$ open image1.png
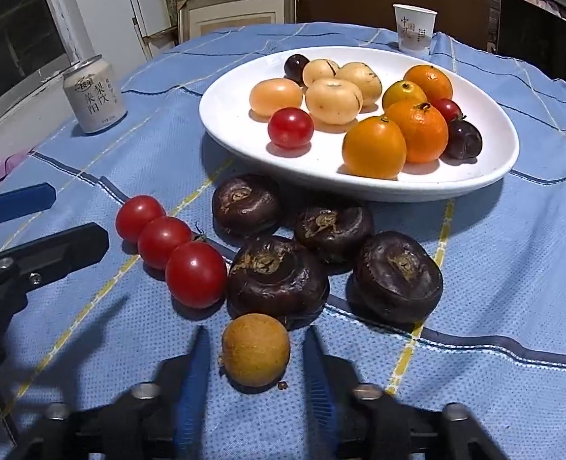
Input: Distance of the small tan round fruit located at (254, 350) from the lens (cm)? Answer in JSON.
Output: {"answer_cm": 10.2}
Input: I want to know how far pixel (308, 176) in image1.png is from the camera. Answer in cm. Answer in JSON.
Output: {"answer_cm": 14.6}
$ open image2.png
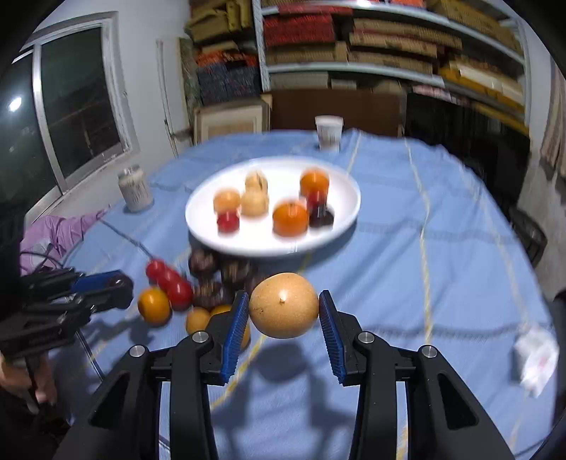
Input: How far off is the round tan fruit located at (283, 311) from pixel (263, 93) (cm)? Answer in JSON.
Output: {"answer_cm": 155.1}
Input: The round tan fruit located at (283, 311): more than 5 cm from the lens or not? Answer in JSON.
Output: {"answer": true}
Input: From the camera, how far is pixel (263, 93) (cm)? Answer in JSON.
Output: {"answer_cm": 124.2}
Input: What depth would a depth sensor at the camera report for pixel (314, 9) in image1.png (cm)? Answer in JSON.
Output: {"answer_cm": 108.1}
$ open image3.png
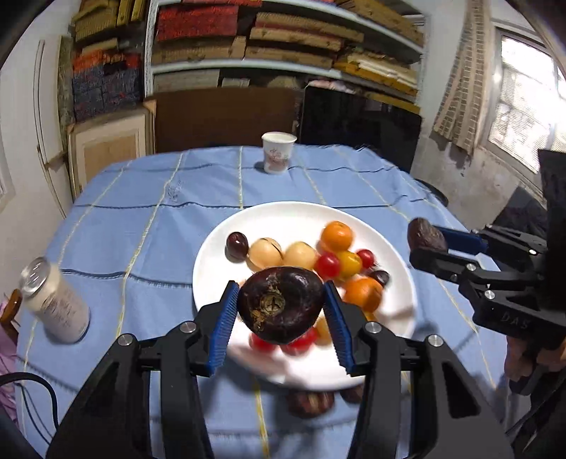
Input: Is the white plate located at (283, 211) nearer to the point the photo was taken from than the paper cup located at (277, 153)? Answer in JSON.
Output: {"answer": true}
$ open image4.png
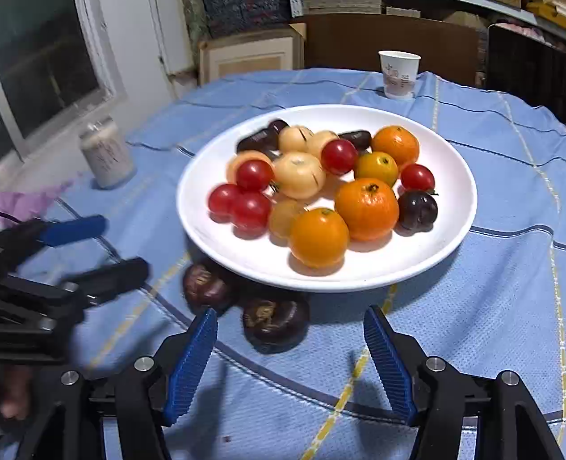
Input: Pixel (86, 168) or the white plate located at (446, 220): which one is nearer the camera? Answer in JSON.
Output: {"answer": "white plate located at (446, 220)"}
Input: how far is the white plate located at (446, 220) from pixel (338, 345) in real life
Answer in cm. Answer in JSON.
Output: {"answer_cm": 12.1}
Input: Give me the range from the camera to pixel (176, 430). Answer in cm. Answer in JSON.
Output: {"answer_cm": 12.1}
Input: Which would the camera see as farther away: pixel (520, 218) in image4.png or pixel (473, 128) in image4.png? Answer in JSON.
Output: {"answer": "pixel (473, 128) in image4.png"}
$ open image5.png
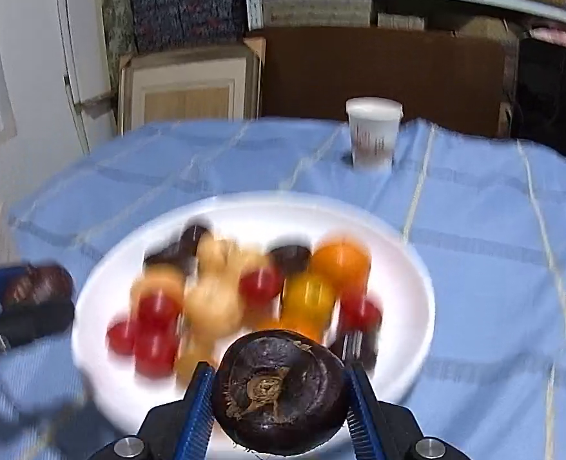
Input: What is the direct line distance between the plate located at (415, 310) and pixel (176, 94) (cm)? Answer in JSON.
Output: {"answer_cm": 143.1}
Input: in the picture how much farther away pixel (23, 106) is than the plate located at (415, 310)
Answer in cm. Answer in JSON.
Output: {"answer_cm": 94.7}
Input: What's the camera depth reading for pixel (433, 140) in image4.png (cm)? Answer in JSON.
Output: {"answer_cm": 24.1}
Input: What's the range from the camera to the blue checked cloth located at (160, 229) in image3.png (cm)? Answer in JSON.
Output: {"answer_cm": 30.2}
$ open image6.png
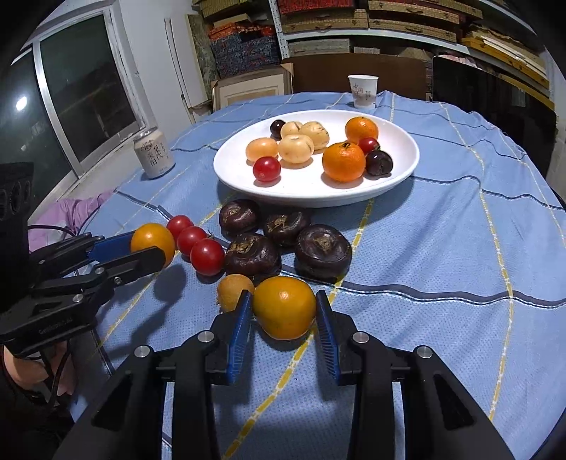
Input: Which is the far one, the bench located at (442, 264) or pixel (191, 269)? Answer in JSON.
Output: {"answer": "pixel (191, 269)"}
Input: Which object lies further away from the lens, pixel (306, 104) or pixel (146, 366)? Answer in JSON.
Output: {"answer": "pixel (306, 104)"}
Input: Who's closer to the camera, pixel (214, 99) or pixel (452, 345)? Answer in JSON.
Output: {"answer": "pixel (452, 345)"}
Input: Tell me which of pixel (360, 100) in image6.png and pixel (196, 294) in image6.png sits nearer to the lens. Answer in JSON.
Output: {"answer": "pixel (196, 294) in image6.png"}
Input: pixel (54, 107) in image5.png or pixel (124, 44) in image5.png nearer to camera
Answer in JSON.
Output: {"answer": "pixel (54, 107) in image5.png"}
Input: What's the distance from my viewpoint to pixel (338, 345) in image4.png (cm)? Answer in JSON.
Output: {"answer_cm": 15.1}
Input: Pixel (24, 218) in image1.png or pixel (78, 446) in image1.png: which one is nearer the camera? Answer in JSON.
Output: {"answer": "pixel (78, 446) in image1.png"}
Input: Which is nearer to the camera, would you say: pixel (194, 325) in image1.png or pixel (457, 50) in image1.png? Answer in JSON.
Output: {"answer": "pixel (194, 325) in image1.png"}
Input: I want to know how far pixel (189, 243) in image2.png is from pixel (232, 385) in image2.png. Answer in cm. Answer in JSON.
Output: {"answer_cm": 21.3}
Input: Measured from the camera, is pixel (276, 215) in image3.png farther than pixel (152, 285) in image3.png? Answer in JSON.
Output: {"answer": true}
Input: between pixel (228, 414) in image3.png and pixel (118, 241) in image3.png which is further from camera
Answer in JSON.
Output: {"answer": "pixel (118, 241) in image3.png"}
